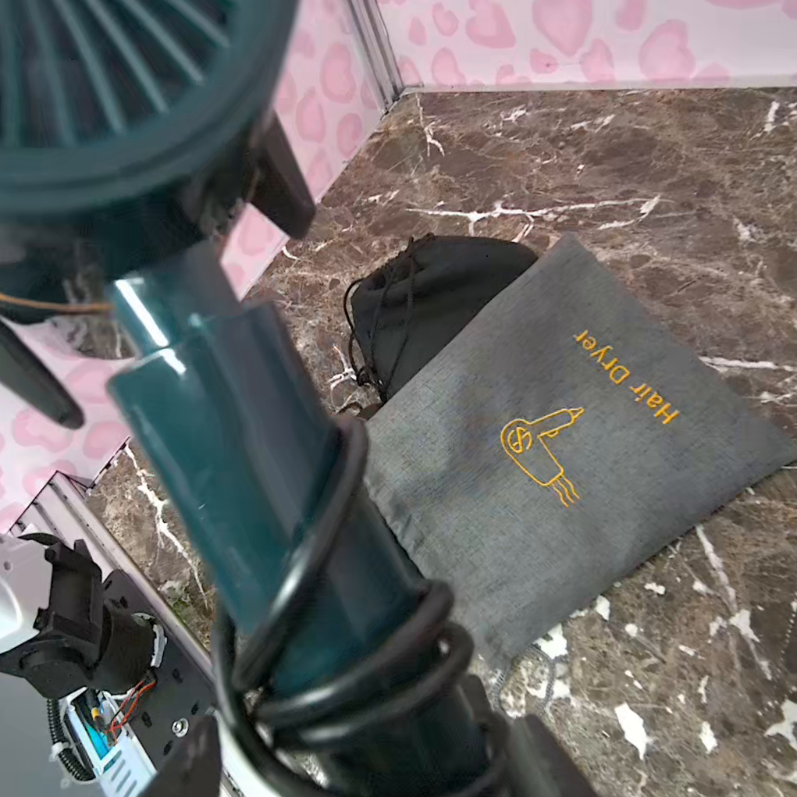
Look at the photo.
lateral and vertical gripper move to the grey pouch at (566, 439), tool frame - right 5.8 inches; down 3.2 inches
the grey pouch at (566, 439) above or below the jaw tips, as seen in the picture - above
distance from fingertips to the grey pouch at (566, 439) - 13.0 inches
